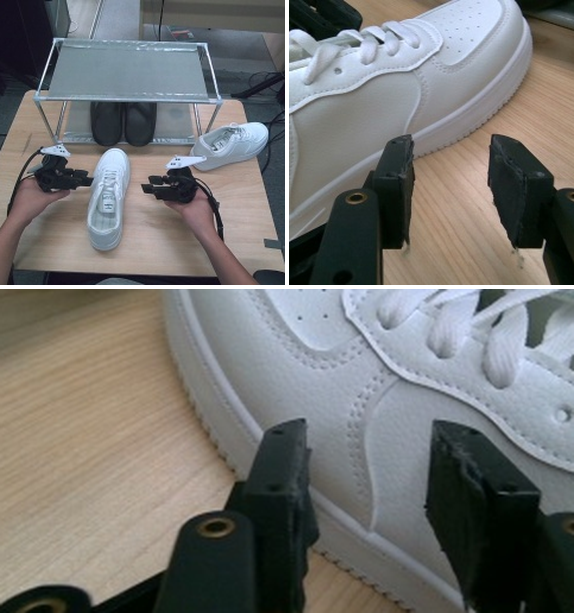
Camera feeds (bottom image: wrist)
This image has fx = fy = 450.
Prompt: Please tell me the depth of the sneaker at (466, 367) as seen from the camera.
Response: Around 10.6 centimetres.

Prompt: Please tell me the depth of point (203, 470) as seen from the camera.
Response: Around 15.9 centimetres.

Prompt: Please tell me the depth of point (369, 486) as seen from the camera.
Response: Around 11.8 centimetres.

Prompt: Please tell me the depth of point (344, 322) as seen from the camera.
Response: Around 10.9 centimetres.

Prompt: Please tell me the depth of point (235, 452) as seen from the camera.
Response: Around 14.7 centimetres.

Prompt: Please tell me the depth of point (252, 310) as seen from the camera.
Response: Around 13.4 centimetres.

